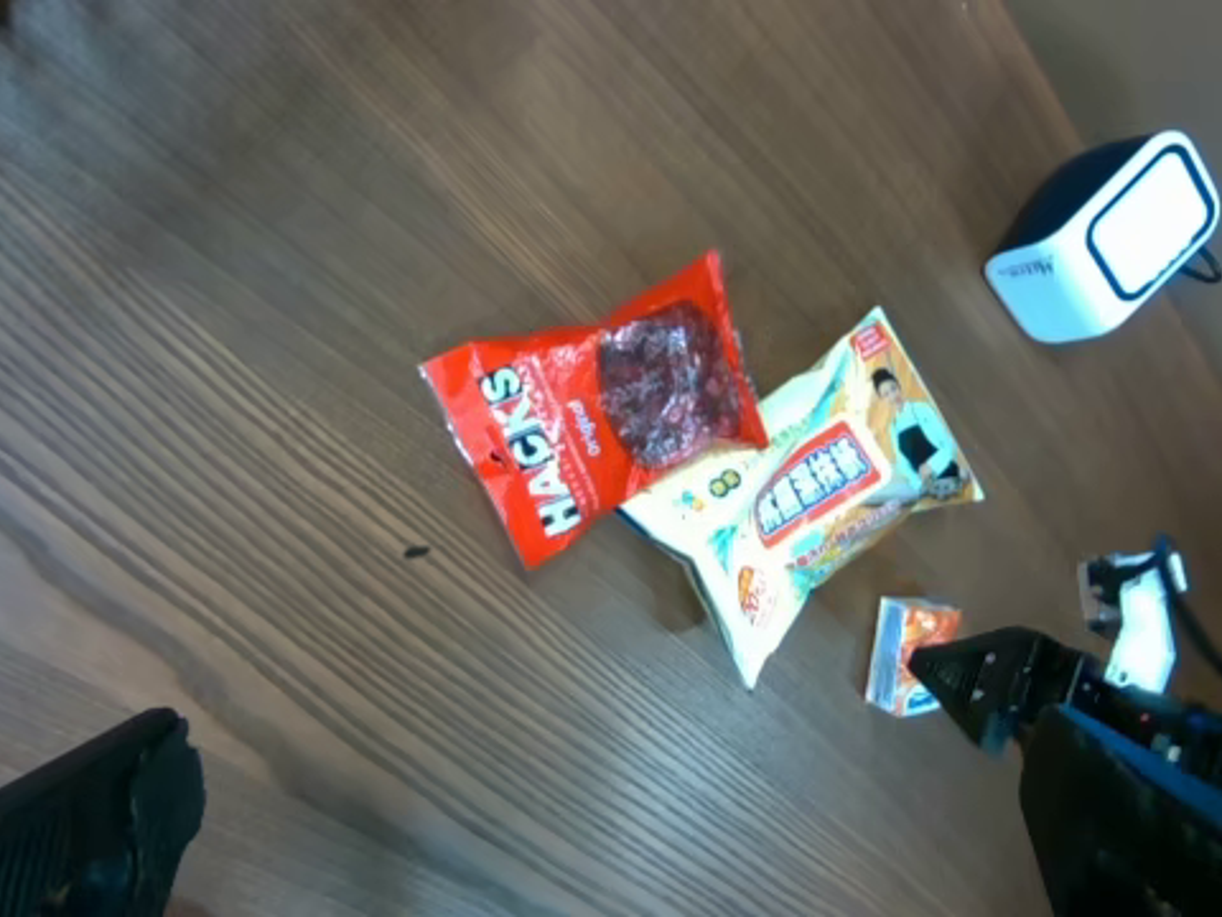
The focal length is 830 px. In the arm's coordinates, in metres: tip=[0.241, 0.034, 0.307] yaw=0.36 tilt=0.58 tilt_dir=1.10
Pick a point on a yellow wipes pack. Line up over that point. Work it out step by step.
Yellow wipes pack: pixel (759, 513)
Spot straight below the gripper: (308, 481)
Gap right in the picture ≈ 0.237 m
Gap up in the picture ≈ -0.024 m
Picture right, in the arm's axes = (cos(yaw), sin(yaw)) = (cos(0.36), sin(0.36)) = (0.936, 0.352)
Picture up, in the arm's axes = (-sin(yaw), cos(yaw)) = (-0.352, 0.936)
Move = gap right · picture right + gap up · picture up = 0.237 · (0.936, 0.352) + (-0.024) · (-0.352, 0.936) = (0.230, 0.061) m
New position = tip + move = (0.241, 0.034) + (0.230, 0.061) = (0.471, 0.095) m
Length of the move = √(0.230² + 0.061²) = 0.238 m
Lined up before the move (within 0.02 m)? 0.238 ≥ 0.02, so no
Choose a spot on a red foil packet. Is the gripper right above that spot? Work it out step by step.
Red foil packet: pixel (586, 406)
Spot straight below the gripper: (308, 481)
Gap right in the picture ≈ 0.128 m
Gap up in the picture ≈ 0.036 m
Picture right, in the arm's axes = (cos(yaw), sin(yaw)) = (cos(0.36), sin(0.36)) = (0.936, 0.352)
Picture up, in the arm's axes = (-sin(yaw), cos(yaw)) = (-0.352, 0.936)
Move = gap right · picture right + gap up · picture up = 0.128 · (0.936, 0.352) + 0.036 · (-0.352, 0.936) = (0.107, 0.079) m
New position = tip + move = (0.241, 0.034) + (0.107, 0.079) = (0.348, 0.113) m
Length of the move = √(0.107² + 0.079²) = 0.133 m
Lined up (within 0.02 m)? 0.133 ≥ 0.02, so no
